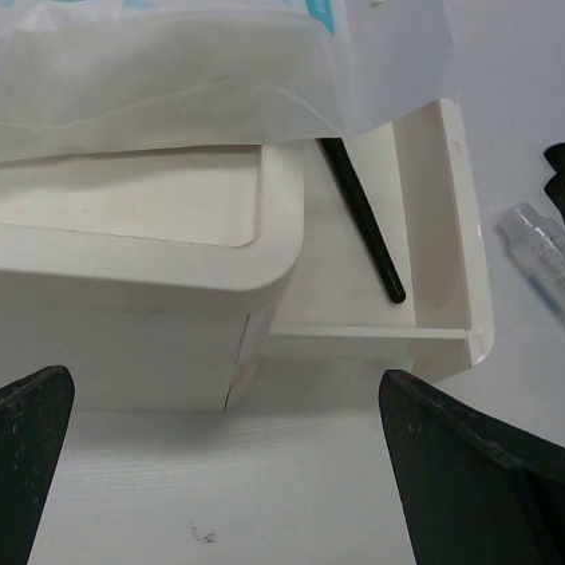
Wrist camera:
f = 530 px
Fingertips to the drawer at 451,259, what's the distance? [cm]
~21.8 centimetres
Give the horizontal offset in the image from the fingertips to the box at 63,297. [cm]
left by 5.2 centimetres
Forward gap along the approach axis between gripper tips and the box at 63,297? [cm]
~2.7 centimetres
